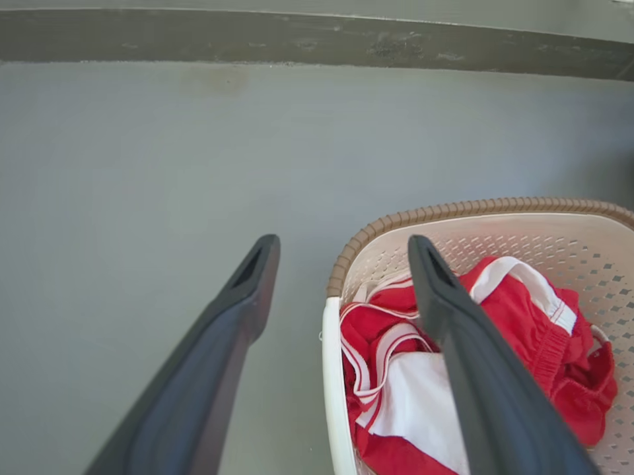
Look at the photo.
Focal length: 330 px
Q: what's the real distance the spot at x=604, y=123 to the spot at x=402, y=91
A: 33.8 centimetres
Q: What distance is the spot at x=356, y=281 from the camera at?
A: 25.2 centimetres
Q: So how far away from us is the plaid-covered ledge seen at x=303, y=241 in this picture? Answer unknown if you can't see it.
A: unknown
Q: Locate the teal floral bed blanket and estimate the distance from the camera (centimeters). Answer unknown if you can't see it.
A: unknown
